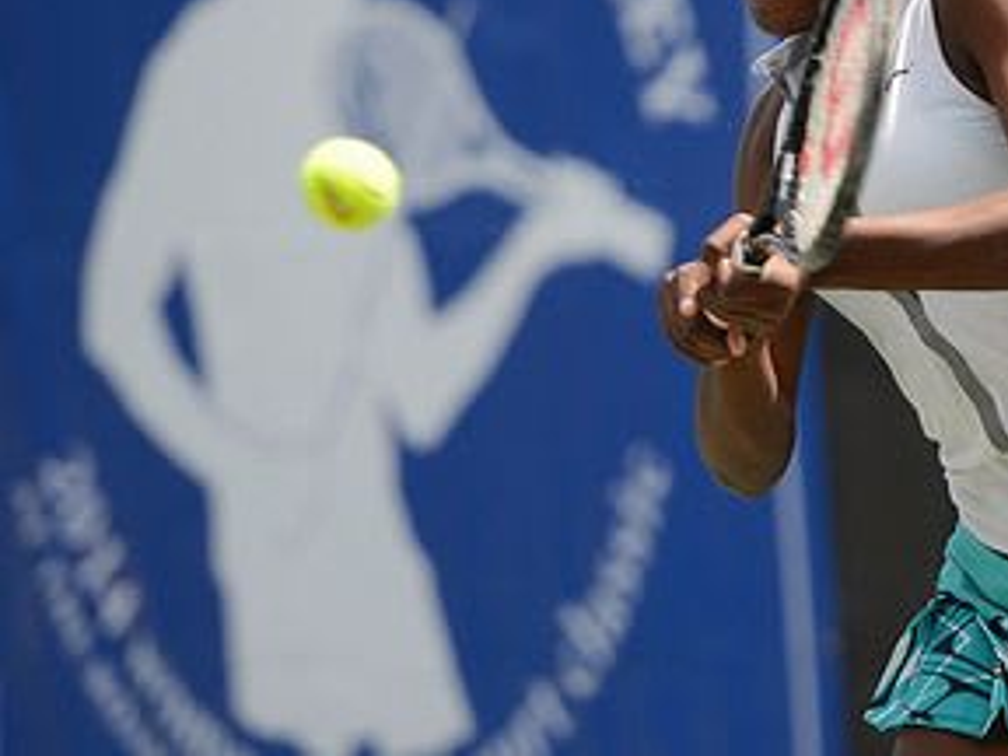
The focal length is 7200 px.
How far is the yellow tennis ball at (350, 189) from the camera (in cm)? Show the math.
Edges: (298, 182), (403, 182)
Physical span ≈ 10.7 cm
Span in pixels = 403 − 298 = 105 px
Distance = focal length × physical span ÷ span in pixels = 7200 × 10.7 ÷ 105 = 733.7 cm
